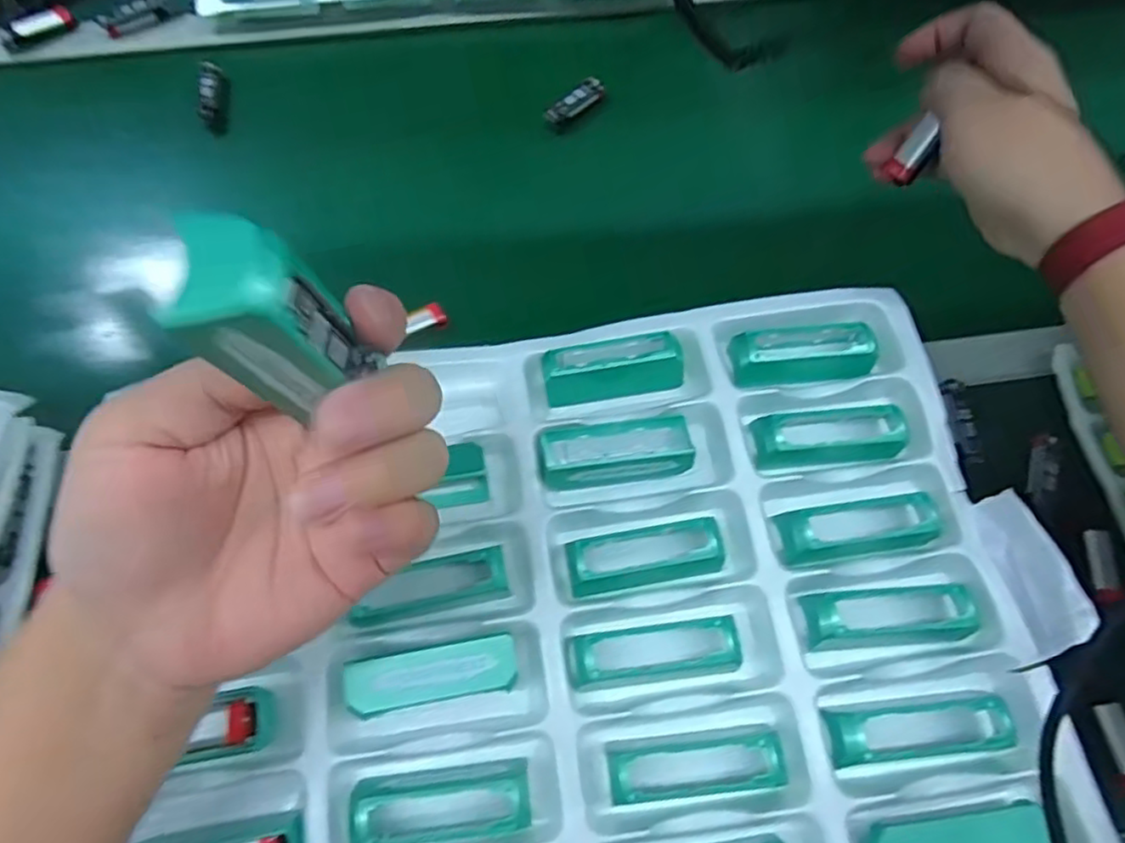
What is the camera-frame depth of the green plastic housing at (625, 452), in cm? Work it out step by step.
Edges: (539, 461), (693, 445)
Real size across the view ~ 8.4 cm
Size in pixels = sqrt((693 - 539)**2 + (461 - 445)**2) = 155 px
Focal length ~ 680 px
Distance = focal length * real size / size in pixels = 680 * 8.4 / 155 = 36.9 cm
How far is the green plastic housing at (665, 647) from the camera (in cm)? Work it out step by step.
Edges: (569, 663), (738, 641)
Real size across the view ~ 8.1 cm
Size in pixels = sqrt((738 - 569)**2 + (663 - 641)**2) = 170 px
Distance = focal length * real size / size in pixels = 680 * 8.1 / 170 = 32.4 cm
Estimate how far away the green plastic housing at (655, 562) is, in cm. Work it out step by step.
Edges: (568, 572), (723, 543)
Real size across the view ~ 7.9 cm
Size in pixels = sqrt((723 - 568)**2 + (572 - 543)**2) = 158 px
Distance = focal length * real size / size in pixels = 680 * 7.9 / 158 = 34.0 cm
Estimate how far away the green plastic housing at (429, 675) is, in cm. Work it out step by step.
Edges: (343, 693), (516, 658)
Real size across the view ~ 8.4 cm
Size in pixels = sqrt((516 - 343)**2 + (693 - 658)**2) = 177 px
Distance = focal length * real size / size in pixels = 680 * 8.4 / 177 = 32.3 cm
